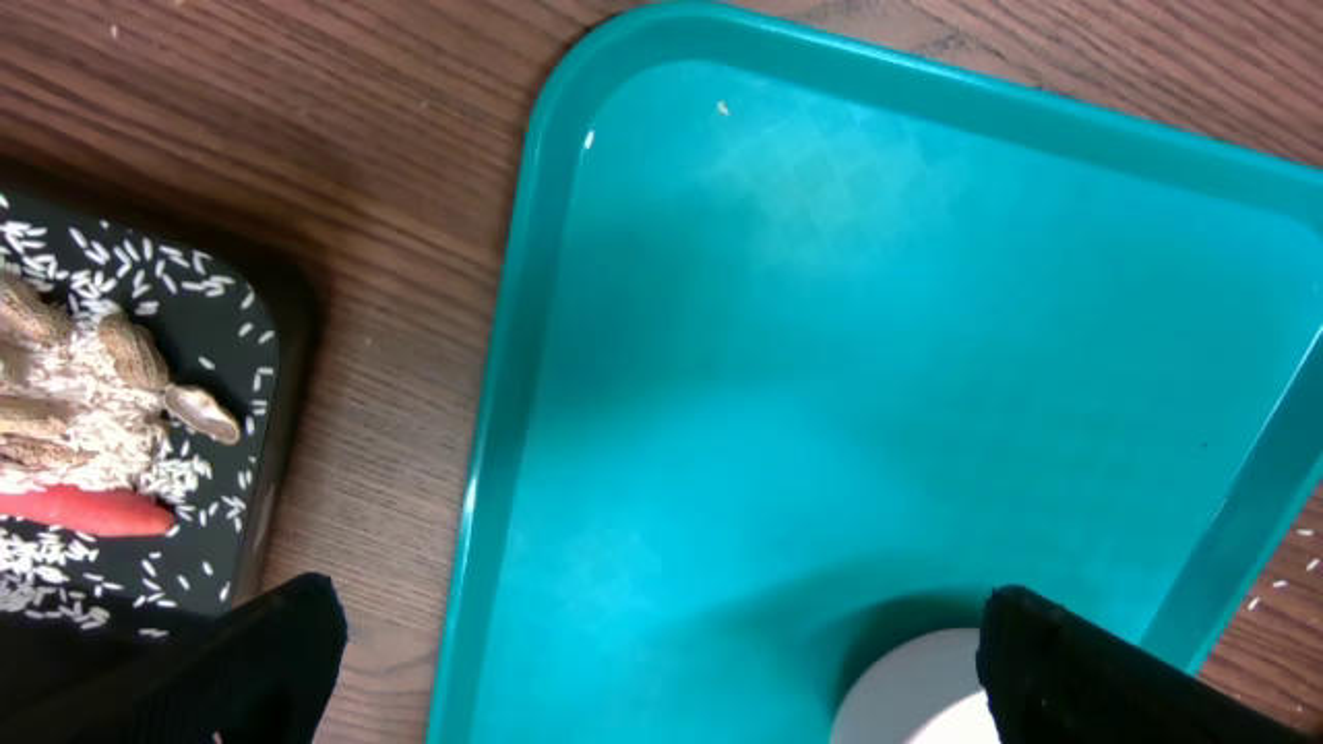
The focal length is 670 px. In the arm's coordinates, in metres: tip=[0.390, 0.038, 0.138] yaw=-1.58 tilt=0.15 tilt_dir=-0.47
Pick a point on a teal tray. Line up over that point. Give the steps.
Teal tray: at (906, 362)
Where the gripper would land: (634, 341)
Error right in the image ≈ 0.096 m
Error up in the image ≈ -0.009 m
Image right, in the arm's axes = (cos(yaw), sin(yaw)) = (cos(-1.58), sin(-1.58)) = (-0.009, -1.000)
Image up, in the arm's axes = (-sin(yaw), cos(yaw)) = (1.000, -0.009)
Move = error right · image right + error up · image up = 0.096 · (-0.009, -1.000) + (-0.009) · (1.000, -0.009) = (-0.010, -0.096) m
New position = tip + move = (0.390, 0.038) + (-0.010, -0.096) = (0.380, -0.058) m
Distance to move = √((-0.010)² + (-0.096)²) = 0.097 m
Lined up to begin with (within 0.02 m)? 0.097 ≥ 0.02, so no
